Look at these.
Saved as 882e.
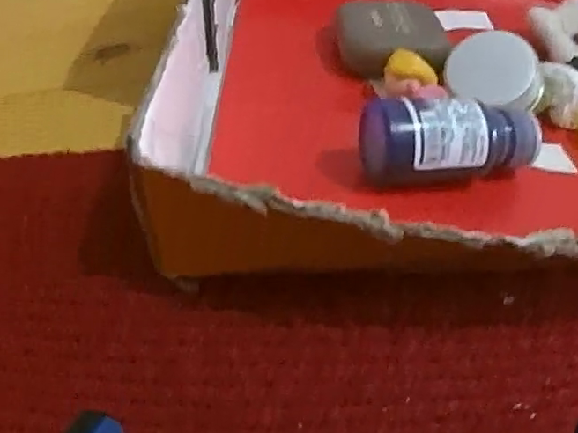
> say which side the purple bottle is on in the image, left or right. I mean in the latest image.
right
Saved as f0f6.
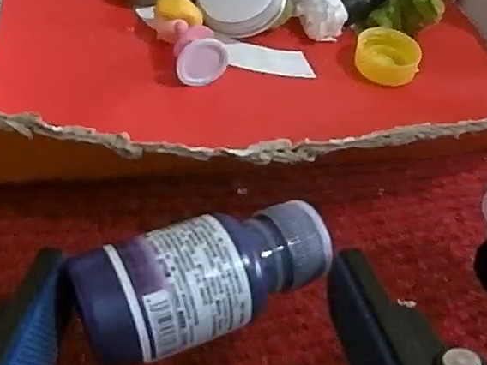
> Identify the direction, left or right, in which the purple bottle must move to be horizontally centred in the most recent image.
right
